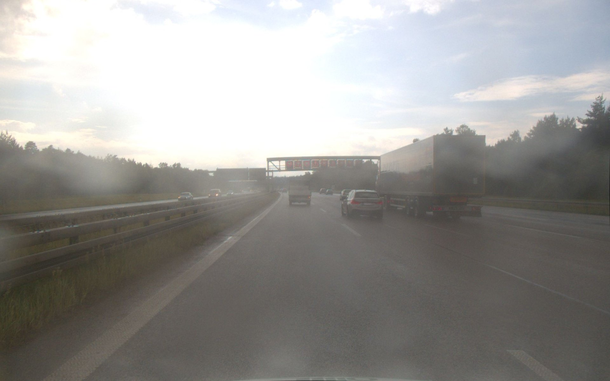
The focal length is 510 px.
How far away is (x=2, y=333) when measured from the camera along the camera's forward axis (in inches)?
193

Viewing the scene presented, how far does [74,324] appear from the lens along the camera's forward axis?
232 inches

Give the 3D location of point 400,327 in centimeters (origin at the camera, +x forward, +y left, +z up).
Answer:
(572, -101, -149)

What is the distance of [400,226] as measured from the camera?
2447cm

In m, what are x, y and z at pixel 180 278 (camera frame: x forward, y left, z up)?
(8.90, 2.25, -1.51)

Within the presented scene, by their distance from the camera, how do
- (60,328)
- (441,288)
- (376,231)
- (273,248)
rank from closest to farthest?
(60,328) < (441,288) < (273,248) < (376,231)

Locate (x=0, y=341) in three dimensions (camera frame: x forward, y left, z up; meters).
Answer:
(4.84, 2.92, -1.39)

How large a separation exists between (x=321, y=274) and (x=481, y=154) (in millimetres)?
16678

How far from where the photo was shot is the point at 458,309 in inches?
265

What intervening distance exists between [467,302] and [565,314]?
122 cm

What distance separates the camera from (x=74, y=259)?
7390 millimetres

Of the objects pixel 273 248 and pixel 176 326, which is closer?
pixel 176 326

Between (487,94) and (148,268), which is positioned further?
(487,94)

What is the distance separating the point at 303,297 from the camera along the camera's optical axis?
7434 millimetres

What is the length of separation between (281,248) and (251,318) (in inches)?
287

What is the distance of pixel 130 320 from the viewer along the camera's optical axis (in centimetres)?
606

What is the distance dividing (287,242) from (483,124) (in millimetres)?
12963

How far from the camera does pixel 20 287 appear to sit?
545cm

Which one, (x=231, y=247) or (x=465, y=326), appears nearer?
(x=465, y=326)

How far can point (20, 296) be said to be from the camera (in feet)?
18.9

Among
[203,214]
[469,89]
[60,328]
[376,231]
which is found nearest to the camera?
[60,328]

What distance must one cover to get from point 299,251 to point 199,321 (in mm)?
7002

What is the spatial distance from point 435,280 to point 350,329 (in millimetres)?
3638
